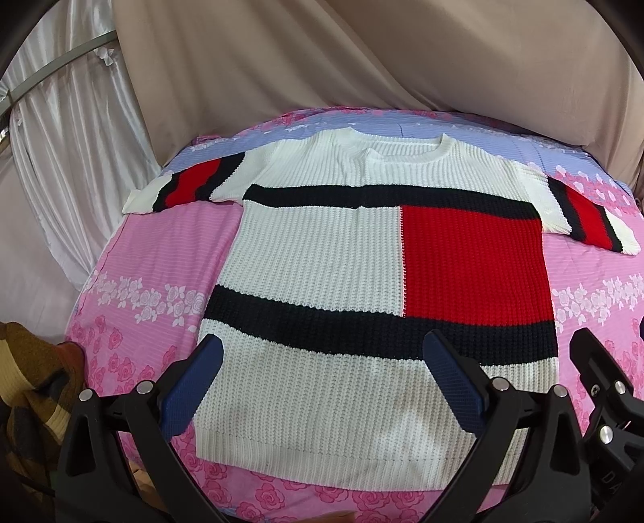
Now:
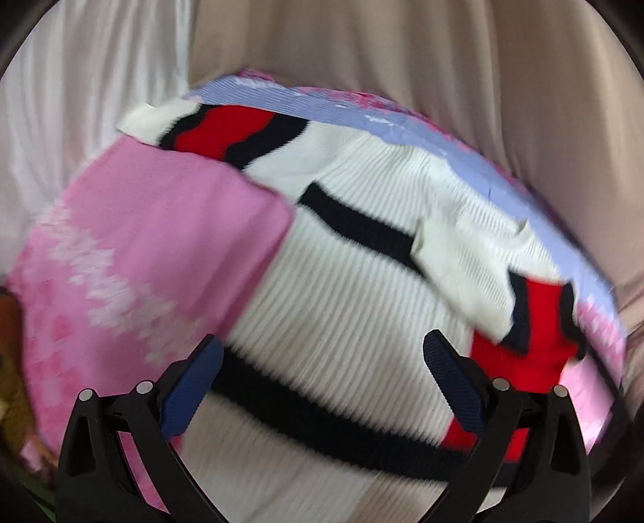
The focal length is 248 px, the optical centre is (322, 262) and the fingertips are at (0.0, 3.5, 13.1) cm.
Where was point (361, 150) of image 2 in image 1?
[282, 152]
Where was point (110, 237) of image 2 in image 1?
[137, 273]
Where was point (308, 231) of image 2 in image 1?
[253, 211]
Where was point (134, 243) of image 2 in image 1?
[154, 268]
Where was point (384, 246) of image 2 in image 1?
[308, 199]
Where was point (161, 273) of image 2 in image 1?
[175, 275]
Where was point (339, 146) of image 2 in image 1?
[267, 157]
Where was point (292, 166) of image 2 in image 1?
[238, 183]
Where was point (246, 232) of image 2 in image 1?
[219, 230]
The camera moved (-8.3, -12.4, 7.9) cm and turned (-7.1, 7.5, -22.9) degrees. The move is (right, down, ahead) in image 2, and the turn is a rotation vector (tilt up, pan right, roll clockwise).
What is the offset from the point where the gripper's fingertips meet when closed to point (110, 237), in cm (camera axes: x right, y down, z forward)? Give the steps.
In image 1: (137, 273)
Lens distortion: too large to triangulate
Depth by eye ≈ 20.5 cm
Right of the camera ≈ -24.1 cm
Down from the camera ≈ -2.8 cm
From the fingertips = (right, down, depth) − fingertips = (-24.1, -2.8, 20.5) − (0.0, 3.5, 13.1) = (-24.1, -6.3, 7.4) cm
Is that point where the fingertips would close? no
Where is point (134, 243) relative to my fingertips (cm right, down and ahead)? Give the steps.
In image 1: (154, 268)
Lens distortion: too large to triangulate
Depth by eye ≈ 20.9 cm
Right of the camera ≈ -20.1 cm
Down from the camera ≈ -1.9 cm
From the fingertips = (right, down, depth) − fingertips = (-20.1, -1.9, 20.9) − (0.0, 3.5, 13.1) = (-20.1, -5.4, 7.8) cm
Is that point where the fingertips would close? no
